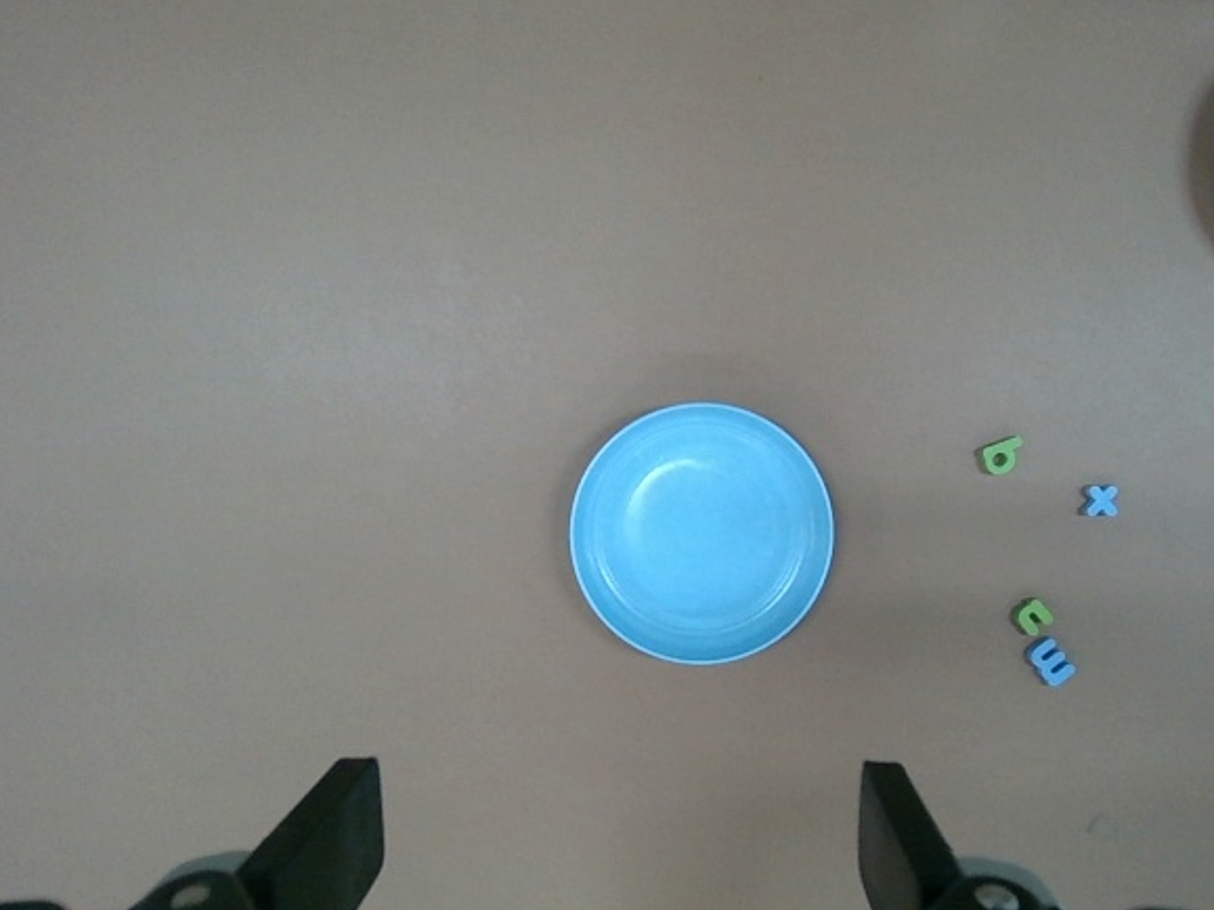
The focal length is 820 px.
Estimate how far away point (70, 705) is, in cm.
64.4
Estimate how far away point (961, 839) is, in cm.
67.2
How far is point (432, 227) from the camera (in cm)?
61.3
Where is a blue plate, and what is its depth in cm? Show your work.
Location: (703, 508)
Edges: (571, 533), (833, 533)
Apparent size = 833 − 571 = 262 px
Real size ≈ 19.9 cm
Distance = focal length × real size / apparent size = 820 × 19.9 / 262 = 62.3 cm
